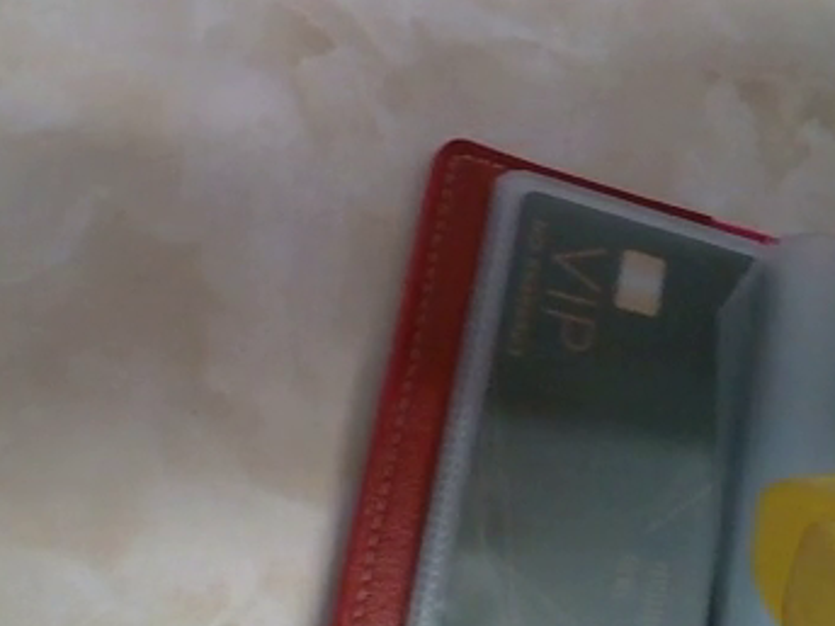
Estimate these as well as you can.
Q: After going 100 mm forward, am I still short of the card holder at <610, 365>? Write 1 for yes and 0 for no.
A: 0
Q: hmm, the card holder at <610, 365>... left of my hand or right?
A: right
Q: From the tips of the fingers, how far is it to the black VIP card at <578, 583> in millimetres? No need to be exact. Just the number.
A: 88
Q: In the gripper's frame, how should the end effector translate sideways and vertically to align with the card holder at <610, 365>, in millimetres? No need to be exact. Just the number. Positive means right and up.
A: (53, -27)
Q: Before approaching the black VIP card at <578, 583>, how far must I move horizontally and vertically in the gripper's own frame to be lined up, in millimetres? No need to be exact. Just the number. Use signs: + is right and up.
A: (46, -57)
